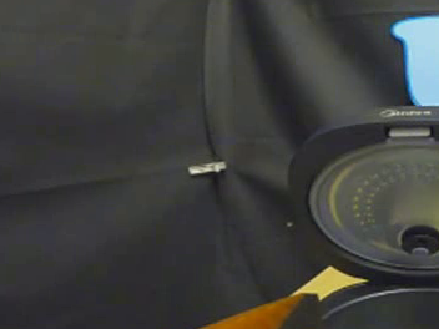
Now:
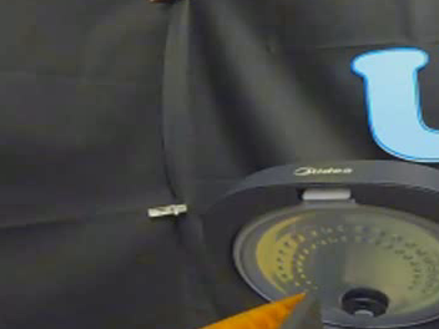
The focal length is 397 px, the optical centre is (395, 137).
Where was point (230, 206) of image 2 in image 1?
[319, 144]
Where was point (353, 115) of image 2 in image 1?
[392, 76]
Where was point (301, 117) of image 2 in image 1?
[342, 80]
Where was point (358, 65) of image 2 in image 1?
[398, 30]
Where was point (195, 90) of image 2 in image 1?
[237, 53]
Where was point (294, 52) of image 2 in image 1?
[337, 18]
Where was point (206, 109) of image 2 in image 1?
[248, 71]
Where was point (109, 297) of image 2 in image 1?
[148, 254]
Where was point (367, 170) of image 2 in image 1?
out of view
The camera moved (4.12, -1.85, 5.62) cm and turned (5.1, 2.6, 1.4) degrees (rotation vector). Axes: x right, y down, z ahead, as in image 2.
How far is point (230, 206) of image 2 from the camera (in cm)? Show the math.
Same point in image 1: (319, 144)
Lens distortion: too large to triangulate
Depth ≈ 27.0 cm
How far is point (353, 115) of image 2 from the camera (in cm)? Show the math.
Same point in image 1: (392, 76)
Lens distortion: too large to triangulate
Depth ≈ 84.4 cm
